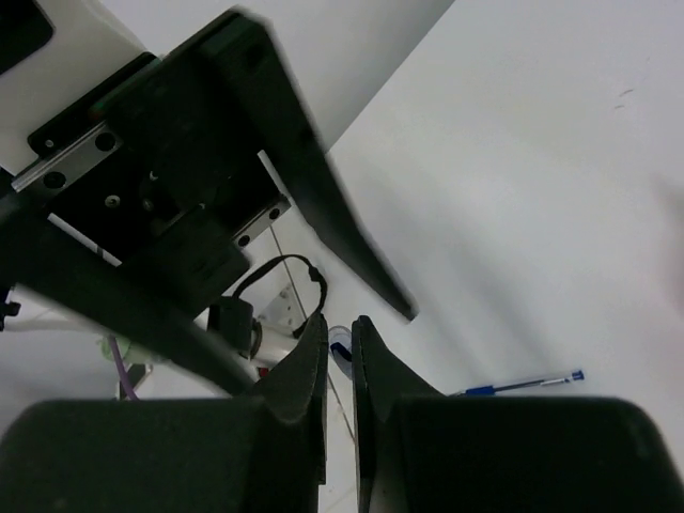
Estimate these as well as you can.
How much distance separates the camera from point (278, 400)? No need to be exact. ~0.08 m
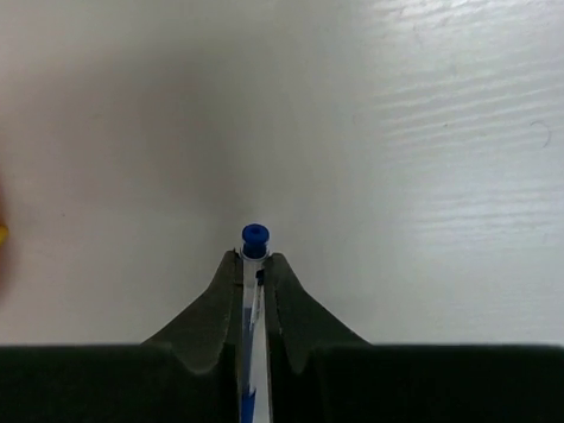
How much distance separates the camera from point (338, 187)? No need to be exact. ~0.16 m
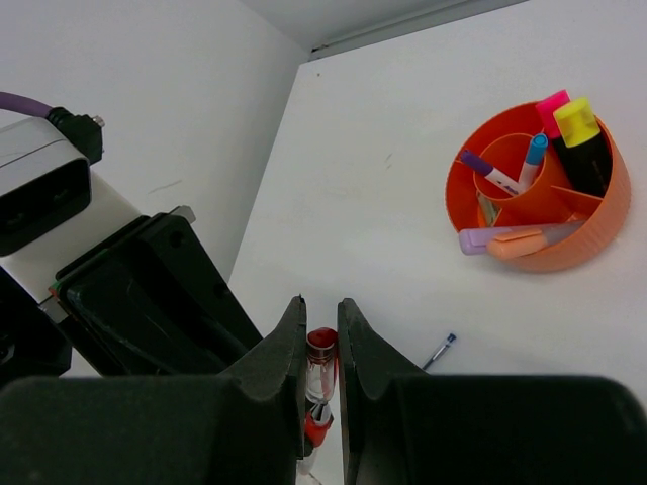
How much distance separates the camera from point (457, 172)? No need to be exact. ~0.42 m
